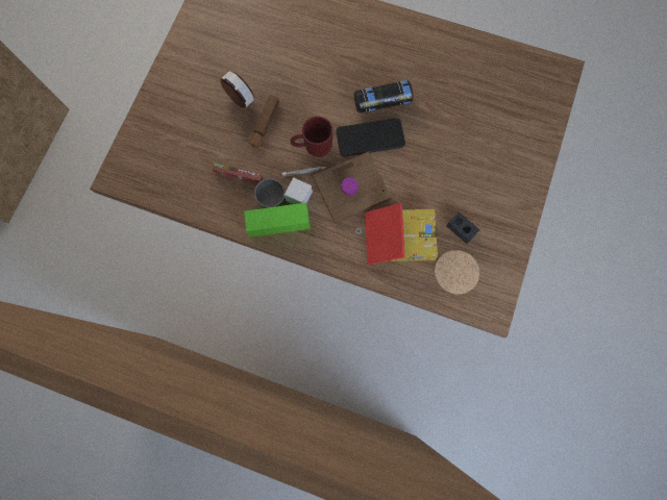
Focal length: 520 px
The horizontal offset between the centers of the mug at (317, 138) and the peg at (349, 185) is 136 millimetres.
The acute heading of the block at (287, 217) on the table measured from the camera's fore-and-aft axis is 86°.
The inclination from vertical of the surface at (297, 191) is 90°.
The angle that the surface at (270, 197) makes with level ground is 0°.
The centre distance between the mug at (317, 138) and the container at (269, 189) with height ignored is 172 millimetres.
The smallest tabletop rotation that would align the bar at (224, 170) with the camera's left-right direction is 15°.
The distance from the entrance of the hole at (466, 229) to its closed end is 14 millimetres.
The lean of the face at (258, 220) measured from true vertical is 90°.
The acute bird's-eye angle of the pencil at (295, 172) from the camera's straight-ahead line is 83°.
